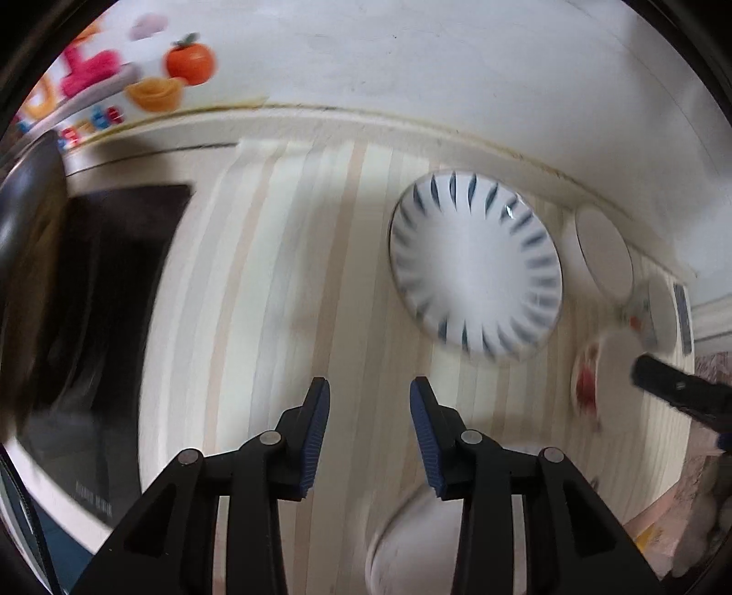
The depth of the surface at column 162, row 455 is 17.8 centimeters.
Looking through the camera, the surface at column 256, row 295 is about 22.3 centimeters away.
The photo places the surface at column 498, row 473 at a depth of 5.8 centimeters.
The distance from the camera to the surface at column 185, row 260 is 22.1 centimeters.
